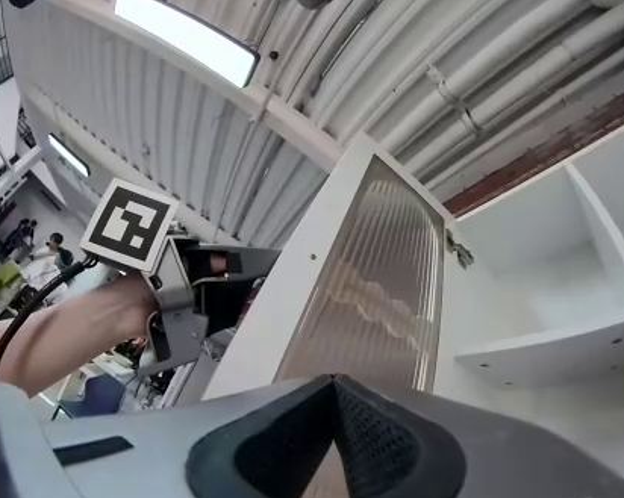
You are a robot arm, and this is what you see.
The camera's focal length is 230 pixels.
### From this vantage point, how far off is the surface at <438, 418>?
~57 mm

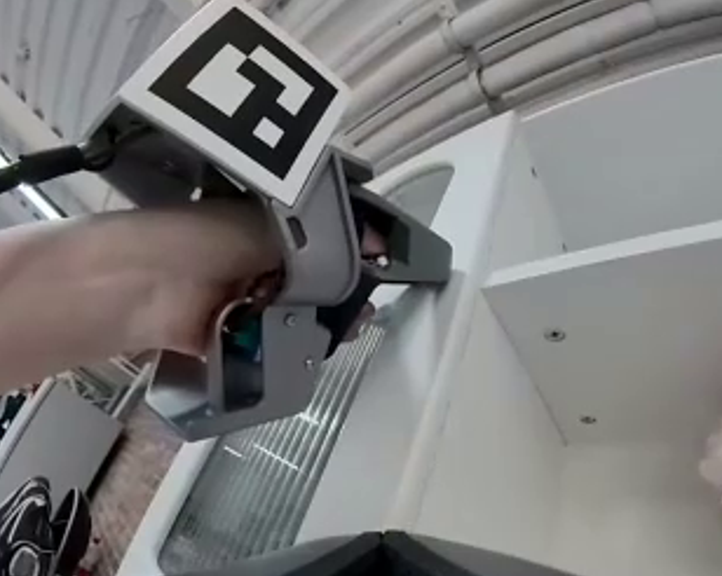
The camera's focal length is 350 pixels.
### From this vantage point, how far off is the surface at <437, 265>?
~209 mm

